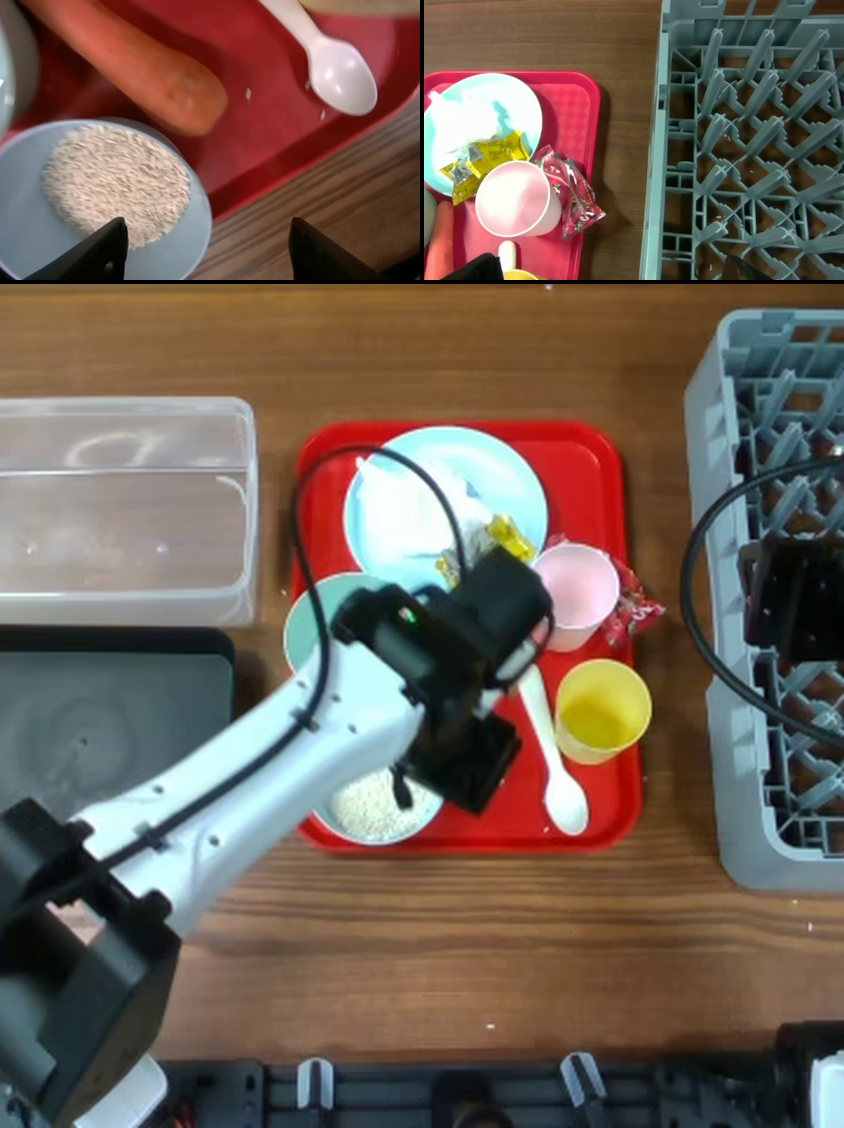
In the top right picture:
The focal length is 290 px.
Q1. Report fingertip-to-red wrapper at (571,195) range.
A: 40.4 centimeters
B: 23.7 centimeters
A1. B

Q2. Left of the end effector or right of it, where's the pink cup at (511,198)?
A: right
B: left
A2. B

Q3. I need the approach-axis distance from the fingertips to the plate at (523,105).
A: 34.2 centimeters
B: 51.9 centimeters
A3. A

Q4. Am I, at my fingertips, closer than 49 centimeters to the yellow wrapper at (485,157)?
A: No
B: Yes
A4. B

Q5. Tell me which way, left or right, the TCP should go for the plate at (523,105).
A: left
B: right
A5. A

